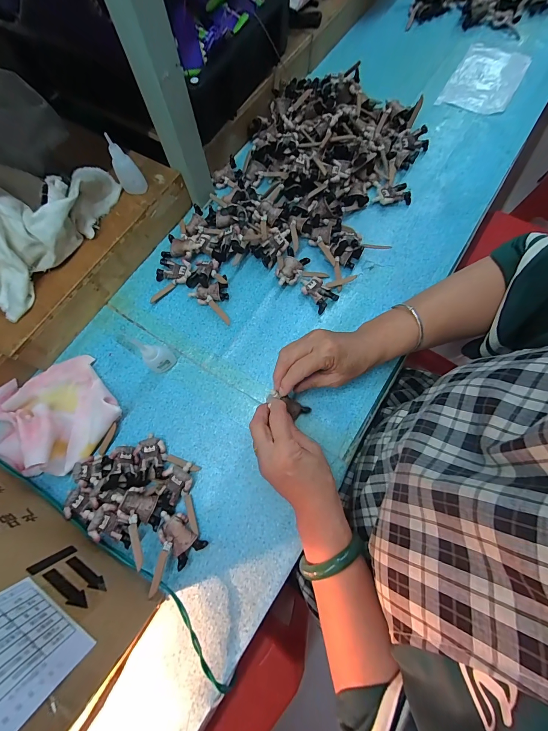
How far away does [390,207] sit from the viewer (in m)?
0.490

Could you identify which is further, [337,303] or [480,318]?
[337,303]

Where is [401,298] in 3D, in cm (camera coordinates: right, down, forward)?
(18.8, -10.1, 44.6)

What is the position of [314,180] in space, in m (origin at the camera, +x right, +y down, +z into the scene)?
(0.066, -0.302, 0.482)

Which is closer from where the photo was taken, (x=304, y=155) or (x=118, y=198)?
(x=118, y=198)

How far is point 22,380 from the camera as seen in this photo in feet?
1.354

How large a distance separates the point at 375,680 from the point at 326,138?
2.220 ft

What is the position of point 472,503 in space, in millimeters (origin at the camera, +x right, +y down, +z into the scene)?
(129, 89, 201)

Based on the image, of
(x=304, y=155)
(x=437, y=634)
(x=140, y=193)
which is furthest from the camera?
(x=304, y=155)

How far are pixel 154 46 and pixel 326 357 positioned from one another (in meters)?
0.374

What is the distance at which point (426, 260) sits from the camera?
46.4 centimetres

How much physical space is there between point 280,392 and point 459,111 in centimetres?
64.2

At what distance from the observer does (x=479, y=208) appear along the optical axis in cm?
48.6

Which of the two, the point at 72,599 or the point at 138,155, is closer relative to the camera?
the point at 72,599

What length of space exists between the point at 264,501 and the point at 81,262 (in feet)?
1.323

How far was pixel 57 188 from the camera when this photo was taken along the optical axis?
36.5 centimetres

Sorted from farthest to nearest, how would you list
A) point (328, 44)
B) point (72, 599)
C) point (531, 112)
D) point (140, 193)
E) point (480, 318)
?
point (328, 44) → point (531, 112) → point (140, 193) → point (480, 318) → point (72, 599)

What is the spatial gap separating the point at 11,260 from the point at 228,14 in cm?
44.8

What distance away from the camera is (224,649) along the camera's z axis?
334mm

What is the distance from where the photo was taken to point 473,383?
26.7cm

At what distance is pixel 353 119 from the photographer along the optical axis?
48.4cm

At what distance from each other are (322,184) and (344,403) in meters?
0.348

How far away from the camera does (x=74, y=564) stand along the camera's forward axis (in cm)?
30.1
